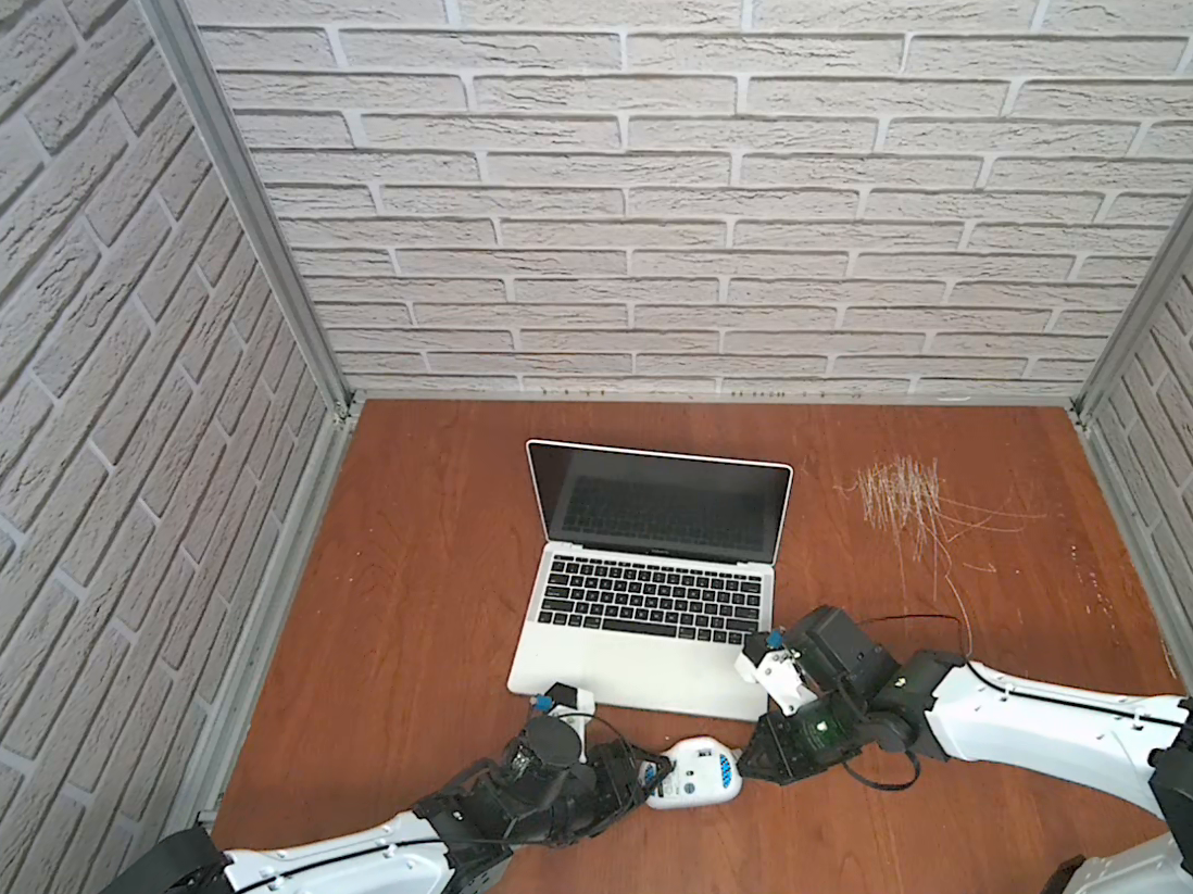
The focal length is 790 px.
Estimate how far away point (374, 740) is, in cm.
89.4
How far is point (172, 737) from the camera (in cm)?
87.1
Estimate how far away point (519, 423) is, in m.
1.208
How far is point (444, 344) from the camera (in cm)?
119.4
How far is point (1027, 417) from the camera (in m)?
1.224
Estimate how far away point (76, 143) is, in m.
0.712
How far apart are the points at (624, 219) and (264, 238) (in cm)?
46.6
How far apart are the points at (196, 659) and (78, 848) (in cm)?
22.5
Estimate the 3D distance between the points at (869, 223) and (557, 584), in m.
0.625
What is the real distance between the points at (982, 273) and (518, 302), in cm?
65.5
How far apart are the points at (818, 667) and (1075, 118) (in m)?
0.717
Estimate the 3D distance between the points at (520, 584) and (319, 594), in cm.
25.9
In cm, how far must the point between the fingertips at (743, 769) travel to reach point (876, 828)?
15.4
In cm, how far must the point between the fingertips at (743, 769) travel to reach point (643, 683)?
16.4
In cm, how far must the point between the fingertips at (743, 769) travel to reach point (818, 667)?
19.5
